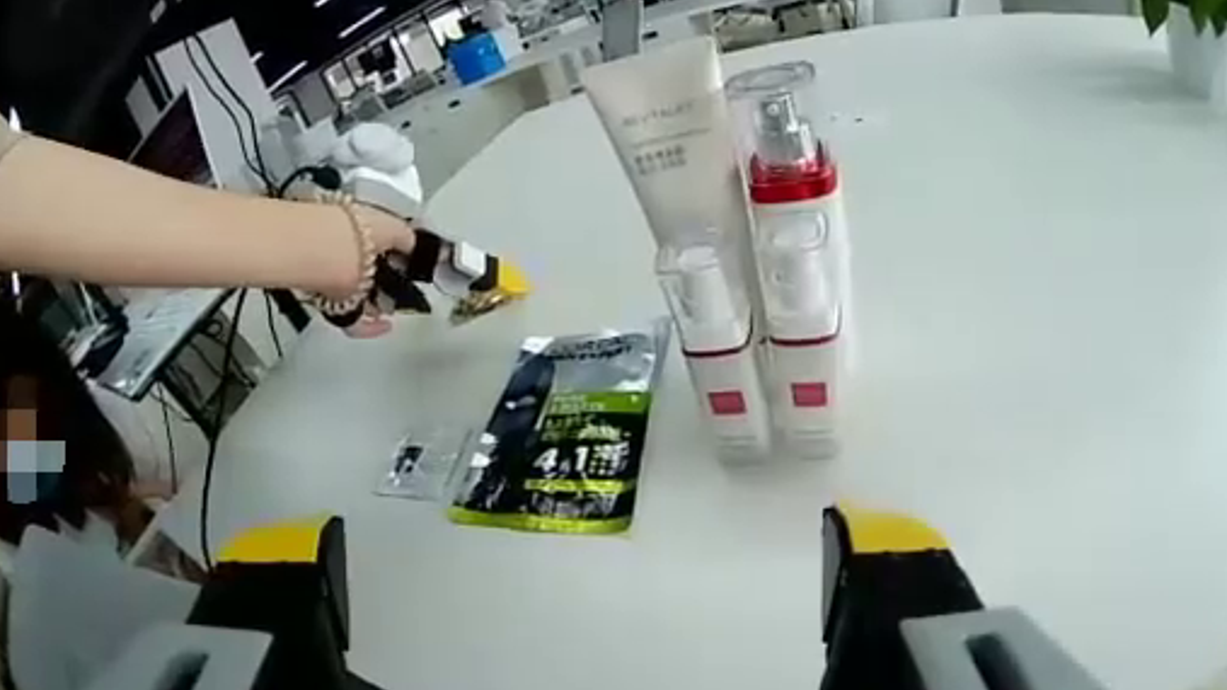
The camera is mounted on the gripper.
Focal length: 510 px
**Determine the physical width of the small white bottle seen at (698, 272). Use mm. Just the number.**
28

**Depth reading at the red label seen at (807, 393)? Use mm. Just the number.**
190

